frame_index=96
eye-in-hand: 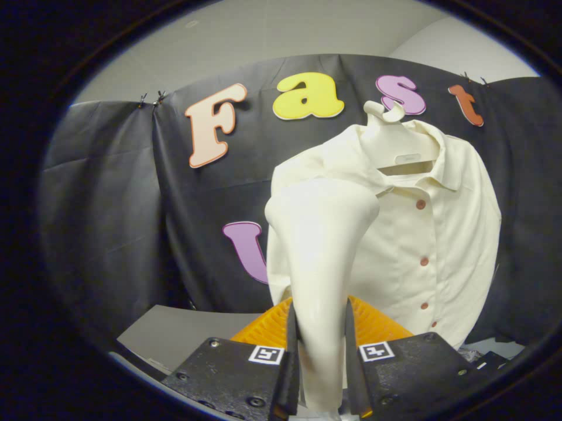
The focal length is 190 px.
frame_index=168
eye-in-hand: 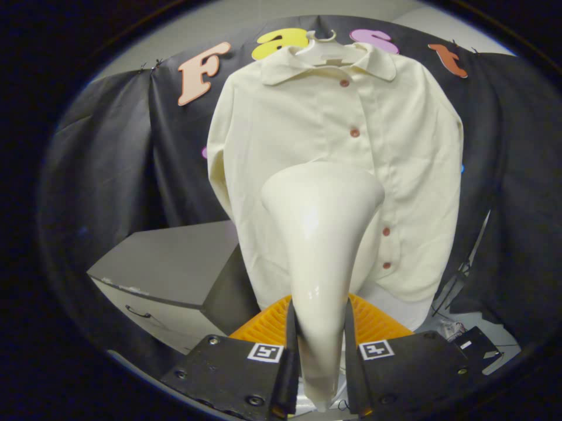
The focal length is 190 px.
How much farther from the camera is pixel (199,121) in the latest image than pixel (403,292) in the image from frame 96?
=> 38.3cm.
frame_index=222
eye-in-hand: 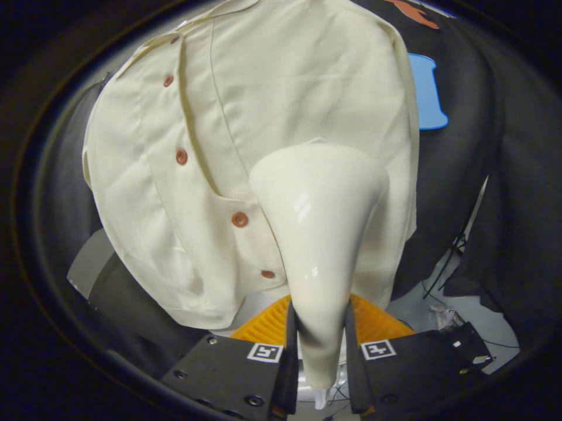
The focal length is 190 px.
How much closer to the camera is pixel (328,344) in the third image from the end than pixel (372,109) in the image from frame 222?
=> 2.7cm.
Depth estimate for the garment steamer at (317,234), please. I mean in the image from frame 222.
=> 11.2cm.
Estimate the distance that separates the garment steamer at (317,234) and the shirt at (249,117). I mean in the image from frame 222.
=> 10.9cm.
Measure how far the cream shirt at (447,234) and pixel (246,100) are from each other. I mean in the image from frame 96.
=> 69.4cm.
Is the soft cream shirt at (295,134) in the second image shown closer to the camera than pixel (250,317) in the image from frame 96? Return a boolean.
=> True
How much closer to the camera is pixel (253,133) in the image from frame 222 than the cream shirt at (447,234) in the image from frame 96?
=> 6.2cm.
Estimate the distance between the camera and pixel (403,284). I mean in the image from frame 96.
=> 20.1cm.
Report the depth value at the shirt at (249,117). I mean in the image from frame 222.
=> 12.8cm.
